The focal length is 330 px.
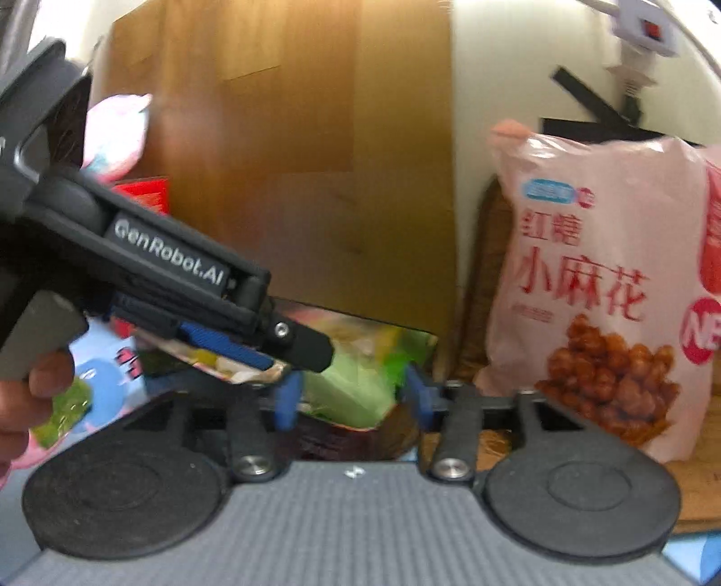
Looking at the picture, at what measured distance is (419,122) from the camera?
0.263 metres

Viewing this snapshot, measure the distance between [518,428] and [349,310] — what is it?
0.969 ft

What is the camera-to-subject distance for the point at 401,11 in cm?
23.6

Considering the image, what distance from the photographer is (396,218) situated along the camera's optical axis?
0.308 m

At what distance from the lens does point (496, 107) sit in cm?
24.5

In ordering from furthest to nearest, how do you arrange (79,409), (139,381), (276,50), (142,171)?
1. (142,171)
2. (276,50)
3. (139,381)
4. (79,409)

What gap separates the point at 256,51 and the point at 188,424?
15.98 inches

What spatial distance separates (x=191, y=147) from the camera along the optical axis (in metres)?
0.402

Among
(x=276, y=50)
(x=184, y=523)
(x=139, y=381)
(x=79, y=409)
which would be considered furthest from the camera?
(x=276, y=50)

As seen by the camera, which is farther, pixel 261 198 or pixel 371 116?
pixel 261 198

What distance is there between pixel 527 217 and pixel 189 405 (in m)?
0.241

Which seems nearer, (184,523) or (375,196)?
(184,523)

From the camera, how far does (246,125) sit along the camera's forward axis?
348mm

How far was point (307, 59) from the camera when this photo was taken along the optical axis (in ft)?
0.952

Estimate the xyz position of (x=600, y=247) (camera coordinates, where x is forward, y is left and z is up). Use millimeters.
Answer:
(176, -164, 27)

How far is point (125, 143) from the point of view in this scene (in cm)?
35.9

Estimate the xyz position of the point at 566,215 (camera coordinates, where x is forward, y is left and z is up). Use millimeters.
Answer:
(192, -147, 50)

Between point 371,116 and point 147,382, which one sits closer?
point 147,382

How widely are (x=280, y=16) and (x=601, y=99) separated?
1.156 ft

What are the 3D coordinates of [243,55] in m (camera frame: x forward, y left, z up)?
(0.323, 0.133, 0.287)

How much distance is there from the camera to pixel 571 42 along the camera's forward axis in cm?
19.5

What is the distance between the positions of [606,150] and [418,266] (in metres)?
0.202

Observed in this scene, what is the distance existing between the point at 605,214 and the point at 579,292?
0.057 meters
